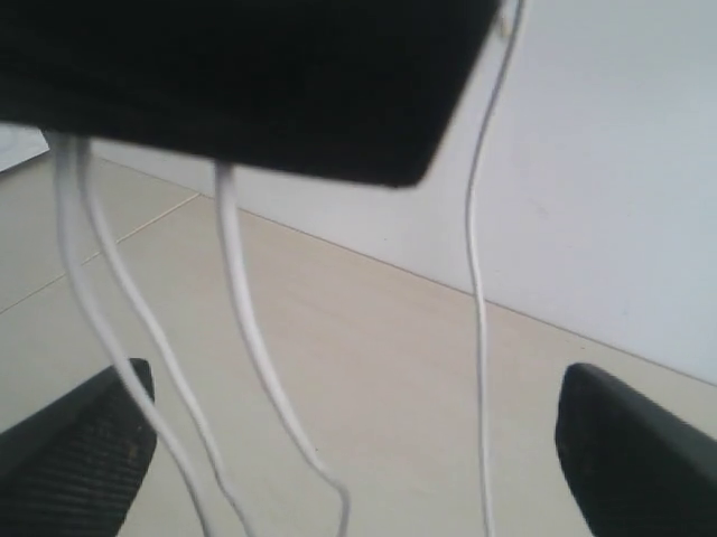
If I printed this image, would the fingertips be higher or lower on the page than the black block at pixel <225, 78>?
lower
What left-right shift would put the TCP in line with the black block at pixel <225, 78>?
left 1.4 cm
